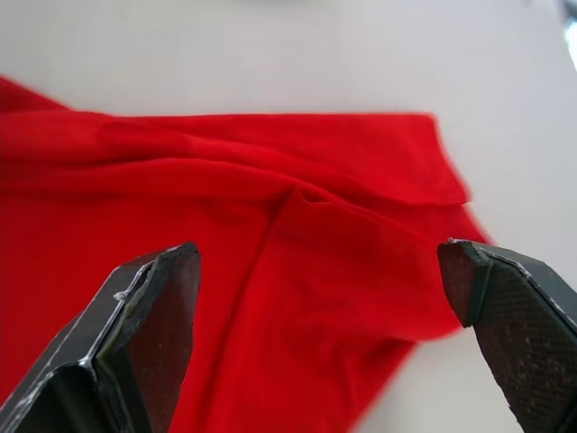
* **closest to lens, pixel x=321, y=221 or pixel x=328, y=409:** pixel x=328, y=409
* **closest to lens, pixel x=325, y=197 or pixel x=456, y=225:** pixel x=325, y=197
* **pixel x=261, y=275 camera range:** 16 centimeters
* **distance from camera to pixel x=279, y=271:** 16 centimeters
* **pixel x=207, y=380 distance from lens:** 14 centimeters
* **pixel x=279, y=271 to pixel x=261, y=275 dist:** 1 centimeter
